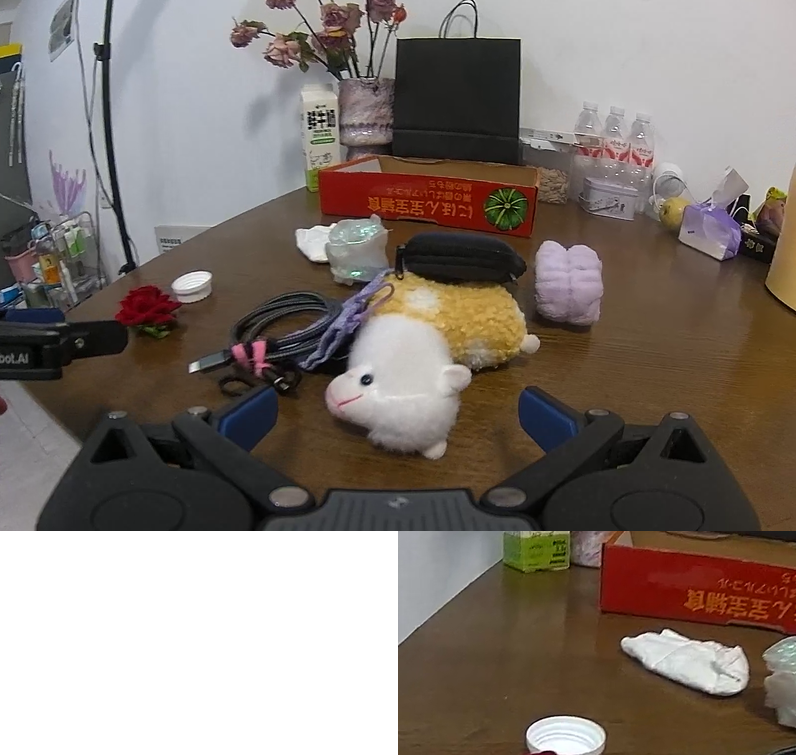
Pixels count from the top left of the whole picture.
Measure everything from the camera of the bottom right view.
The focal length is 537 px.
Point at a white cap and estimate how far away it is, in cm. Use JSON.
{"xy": [566, 736], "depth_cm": 27.8}
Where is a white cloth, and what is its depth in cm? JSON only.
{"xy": [687, 662], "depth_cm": 40.0}
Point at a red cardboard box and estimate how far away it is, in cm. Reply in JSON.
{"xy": [752, 587], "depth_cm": 51.1}
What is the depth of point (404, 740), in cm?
29.4
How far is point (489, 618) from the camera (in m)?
0.502
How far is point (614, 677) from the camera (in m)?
0.396
